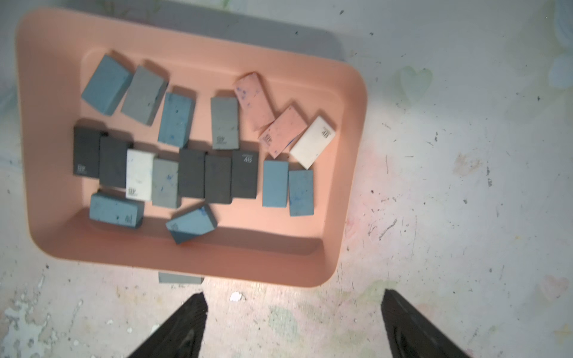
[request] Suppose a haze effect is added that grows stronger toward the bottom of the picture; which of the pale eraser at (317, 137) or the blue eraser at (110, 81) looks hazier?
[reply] the pale eraser
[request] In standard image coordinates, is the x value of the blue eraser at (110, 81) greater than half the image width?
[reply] no
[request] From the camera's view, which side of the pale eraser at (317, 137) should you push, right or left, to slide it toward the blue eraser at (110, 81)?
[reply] right
